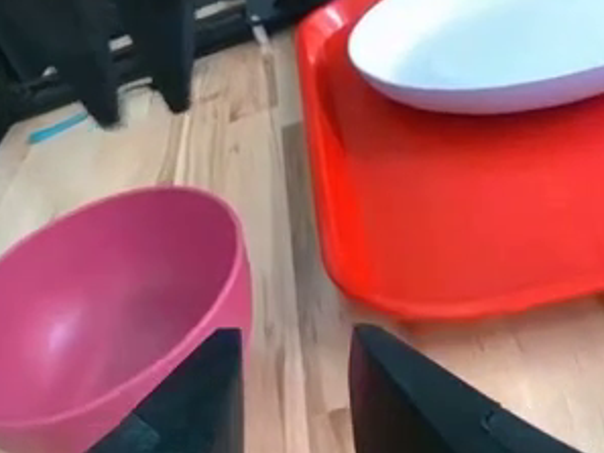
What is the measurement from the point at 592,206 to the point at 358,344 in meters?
0.279

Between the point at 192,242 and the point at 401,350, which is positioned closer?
the point at 401,350

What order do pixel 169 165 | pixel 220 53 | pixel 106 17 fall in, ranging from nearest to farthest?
pixel 106 17 → pixel 169 165 → pixel 220 53

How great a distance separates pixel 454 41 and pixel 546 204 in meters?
0.207

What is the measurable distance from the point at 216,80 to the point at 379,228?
0.324 metres

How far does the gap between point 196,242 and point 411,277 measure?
11.1 cm

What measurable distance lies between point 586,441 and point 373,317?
112 millimetres

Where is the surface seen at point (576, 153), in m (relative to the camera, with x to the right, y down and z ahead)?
(0.150, -0.040, 0.384)

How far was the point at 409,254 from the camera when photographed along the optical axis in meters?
0.357

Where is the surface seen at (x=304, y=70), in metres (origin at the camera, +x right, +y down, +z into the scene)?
(0.000, -0.126, 0.540)

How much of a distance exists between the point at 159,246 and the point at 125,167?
226 mm

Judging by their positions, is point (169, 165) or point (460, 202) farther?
point (169, 165)

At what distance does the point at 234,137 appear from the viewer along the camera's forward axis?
0.535 metres

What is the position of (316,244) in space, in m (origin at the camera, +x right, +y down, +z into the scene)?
(0.007, 0.011, 0.394)

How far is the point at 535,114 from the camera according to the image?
16.70 inches

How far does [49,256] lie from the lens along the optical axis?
34.3 cm

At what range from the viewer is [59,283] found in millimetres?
347

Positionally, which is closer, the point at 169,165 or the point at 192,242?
the point at 192,242

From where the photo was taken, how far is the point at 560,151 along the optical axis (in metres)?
0.390

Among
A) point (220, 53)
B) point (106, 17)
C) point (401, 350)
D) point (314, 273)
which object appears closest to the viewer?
point (401, 350)

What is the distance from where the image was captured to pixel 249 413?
307 mm

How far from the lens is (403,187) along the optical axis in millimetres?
405

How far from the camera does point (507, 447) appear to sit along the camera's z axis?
2.63 inches
